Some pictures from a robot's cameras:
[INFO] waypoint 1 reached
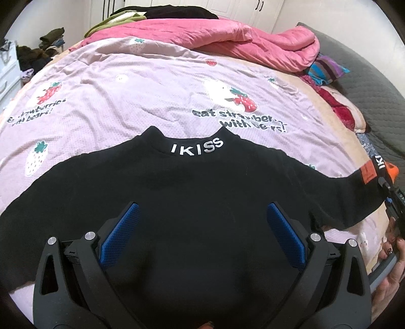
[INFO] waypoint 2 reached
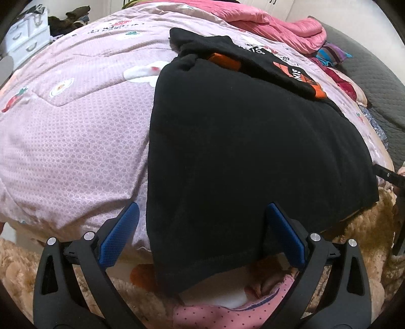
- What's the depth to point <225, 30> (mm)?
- 465 millimeters.
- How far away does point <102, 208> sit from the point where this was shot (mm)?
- 94 millimeters.
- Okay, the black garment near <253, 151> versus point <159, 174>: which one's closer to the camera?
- Point <159, 174>.
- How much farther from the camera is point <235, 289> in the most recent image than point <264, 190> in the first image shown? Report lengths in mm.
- 184 millimeters.
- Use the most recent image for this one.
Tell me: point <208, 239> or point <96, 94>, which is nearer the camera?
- Point <208, 239>.
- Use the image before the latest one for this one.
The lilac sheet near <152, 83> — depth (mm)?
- 348 millimeters.
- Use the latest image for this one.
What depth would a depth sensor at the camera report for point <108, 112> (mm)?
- 112 millimeters.
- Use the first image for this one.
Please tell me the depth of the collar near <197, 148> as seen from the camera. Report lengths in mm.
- 251 millimeters.
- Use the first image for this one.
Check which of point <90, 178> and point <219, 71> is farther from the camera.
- Point <219, 71>.
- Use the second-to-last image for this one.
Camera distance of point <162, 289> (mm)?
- 126 millimeters.
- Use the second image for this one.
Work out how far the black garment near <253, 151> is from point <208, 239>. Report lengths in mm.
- 73 millimeters.
